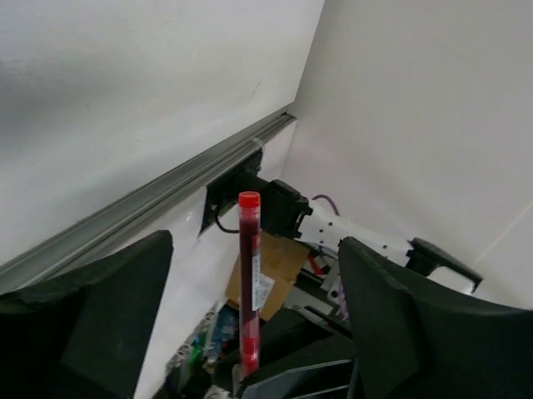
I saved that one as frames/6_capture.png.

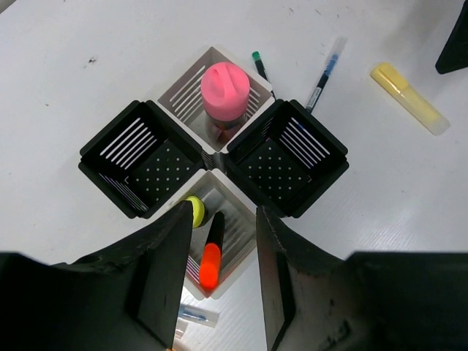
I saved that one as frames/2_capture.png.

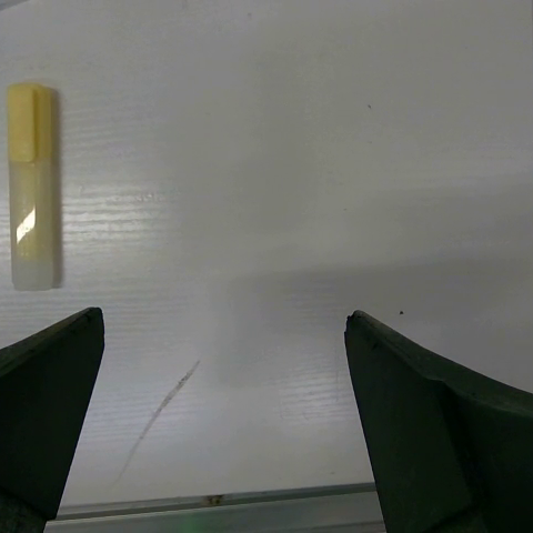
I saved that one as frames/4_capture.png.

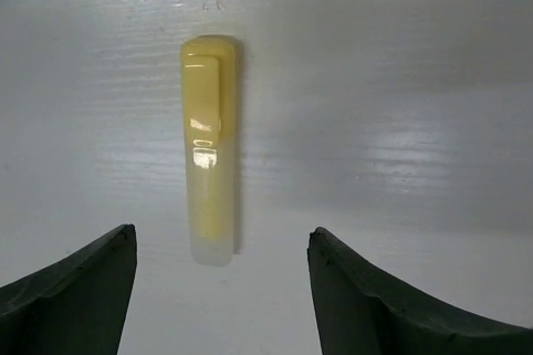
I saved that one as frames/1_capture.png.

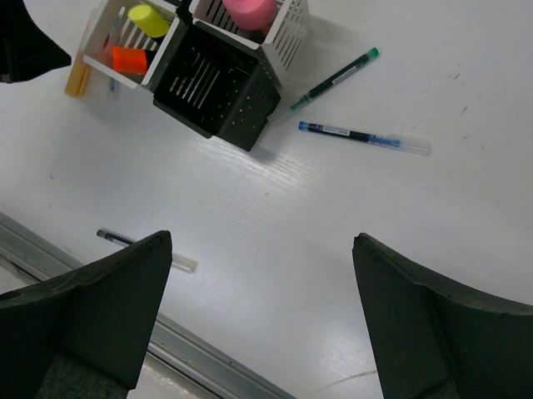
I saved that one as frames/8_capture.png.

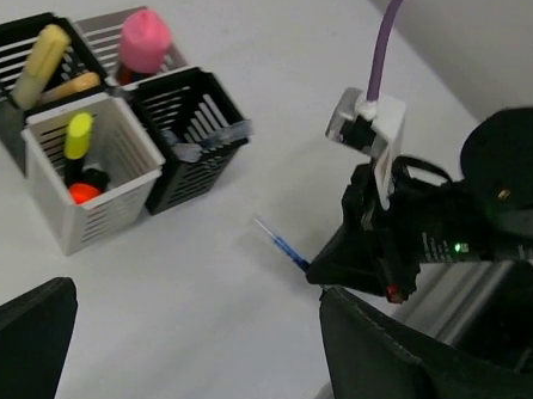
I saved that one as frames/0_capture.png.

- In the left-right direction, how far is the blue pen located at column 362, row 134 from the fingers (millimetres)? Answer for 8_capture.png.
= right by 101
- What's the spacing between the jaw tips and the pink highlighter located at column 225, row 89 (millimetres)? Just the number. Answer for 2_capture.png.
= 119
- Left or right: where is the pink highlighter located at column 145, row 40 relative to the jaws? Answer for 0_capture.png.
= left
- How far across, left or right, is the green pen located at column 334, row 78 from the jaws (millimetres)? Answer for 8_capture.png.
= right by 72
